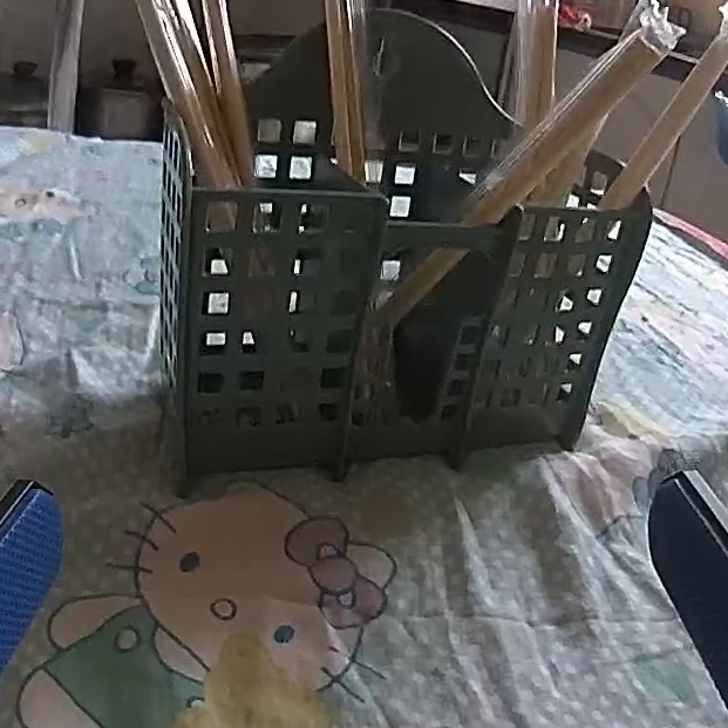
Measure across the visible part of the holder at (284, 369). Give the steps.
Real span ≈ 17.5 cm
Opposite edges: (392, 11), (415, 453)
Span in the image = √((415 - 392)² + (453 - 11)²) = 443 px
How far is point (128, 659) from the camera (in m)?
0.170
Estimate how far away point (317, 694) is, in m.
0.171
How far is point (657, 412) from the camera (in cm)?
33.3
